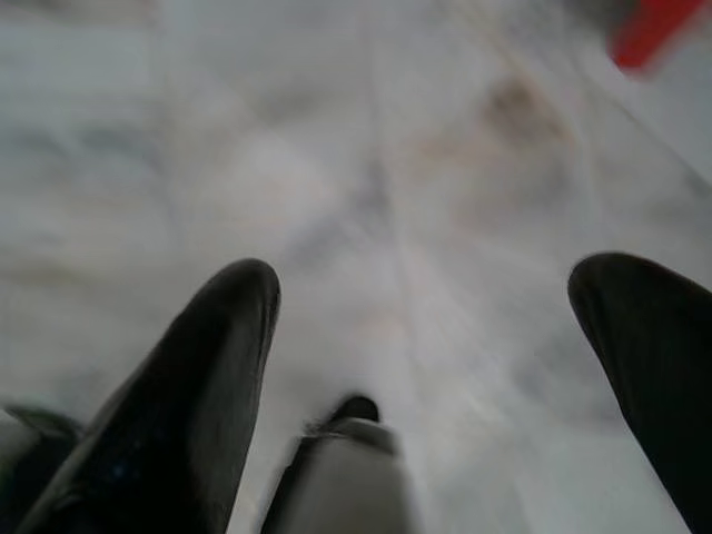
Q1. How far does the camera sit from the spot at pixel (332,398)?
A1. Its depth is about 0.619 meters.

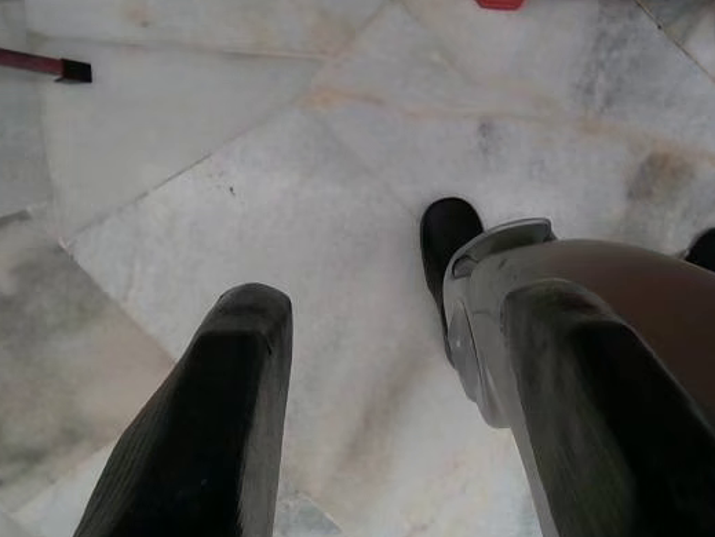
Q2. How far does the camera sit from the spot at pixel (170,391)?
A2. Its depth is about 0.066 meters.

